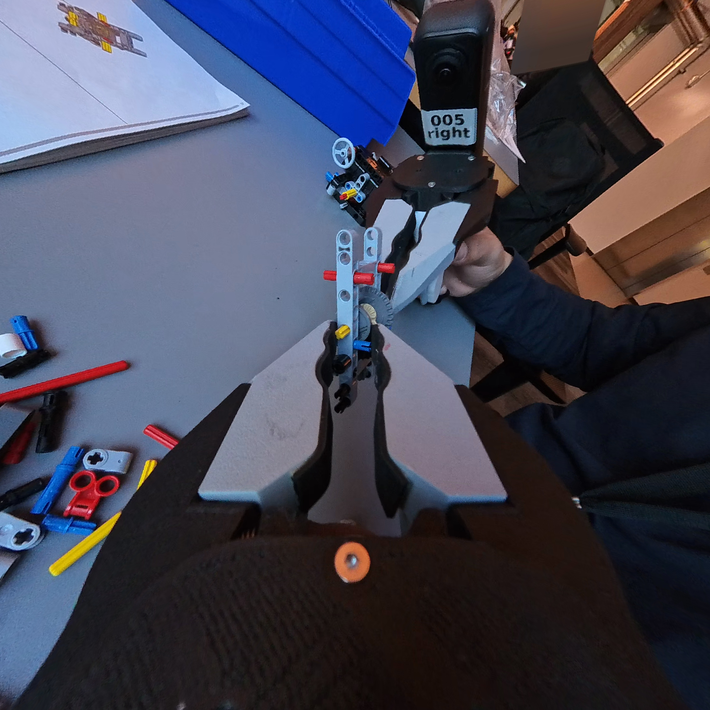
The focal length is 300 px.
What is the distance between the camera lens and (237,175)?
0.811 ft

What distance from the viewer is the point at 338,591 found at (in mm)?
47

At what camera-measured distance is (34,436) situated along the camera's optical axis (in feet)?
0.38

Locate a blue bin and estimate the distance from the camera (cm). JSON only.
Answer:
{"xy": [307, 50], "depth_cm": 31.6}

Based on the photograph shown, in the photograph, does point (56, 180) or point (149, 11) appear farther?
point (149, 11)

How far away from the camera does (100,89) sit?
20.1 centimetres

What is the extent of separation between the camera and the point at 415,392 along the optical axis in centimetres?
9.1

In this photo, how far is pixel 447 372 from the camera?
0.951 feet

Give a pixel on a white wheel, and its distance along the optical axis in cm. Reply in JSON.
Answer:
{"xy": [343, 153], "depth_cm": 27.5}

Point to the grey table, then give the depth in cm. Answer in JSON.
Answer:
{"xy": [192, 249], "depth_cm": 19.3}

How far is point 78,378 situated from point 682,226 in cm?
649.6

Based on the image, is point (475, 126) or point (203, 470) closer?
point (203, 470)

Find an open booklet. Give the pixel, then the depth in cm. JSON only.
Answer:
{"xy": [96, 77], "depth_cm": 20.4}

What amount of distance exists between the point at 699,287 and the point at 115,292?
5.91 m

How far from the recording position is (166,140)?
0.22 m

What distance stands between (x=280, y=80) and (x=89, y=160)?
0.872 feet

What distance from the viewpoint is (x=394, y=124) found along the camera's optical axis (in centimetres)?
36.0

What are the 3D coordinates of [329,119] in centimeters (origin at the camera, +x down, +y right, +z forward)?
(-29.1, -3.1, 36.9)

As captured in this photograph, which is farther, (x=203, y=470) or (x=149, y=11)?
(x=149, y=11)

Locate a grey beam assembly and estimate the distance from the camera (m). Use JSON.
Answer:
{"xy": [345, 284], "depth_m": 0.132}

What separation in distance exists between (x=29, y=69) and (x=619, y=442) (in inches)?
19.32

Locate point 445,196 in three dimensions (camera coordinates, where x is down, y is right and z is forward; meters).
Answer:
(-0.116, 0.066, 0.218)
